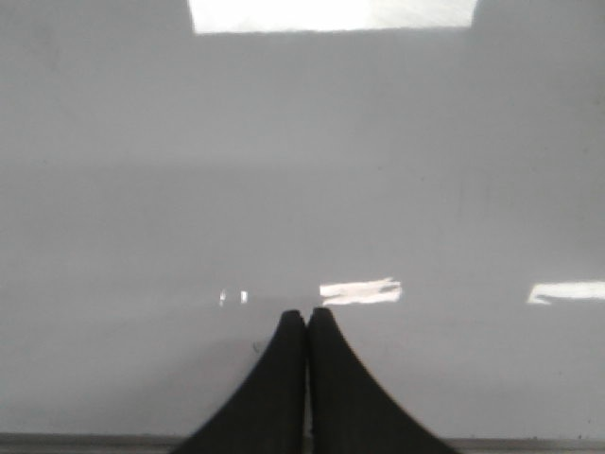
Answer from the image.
**Question:** does the spot at pixel (432, 124) sit further than 240 mm away from the lens
a: Yes
b: No
**Answer:** b

**Question:** Is the spot at pixel (435, 155) set back farther from the camera than the spot at pixel (236, 427)?
a: No
b: Yes
**Answer:** b

**Question:** Report the depth value at the spot at pixel (106, 168).
a: 151 mm
b: 85 mm
c: 267 mm
d: 472 mm
**Answer:** a

**Question:** Estimate how far from the lens the spot at pixel (439, 360) is.
a: 32 mm
b: 15 mm
c: 152 mm
d: 70 mm
**Answer:** c

**Question:** Say the depth of the spot at pixel (133, 176).
a: 151 mm
b: 86 mm
**Answer:** a

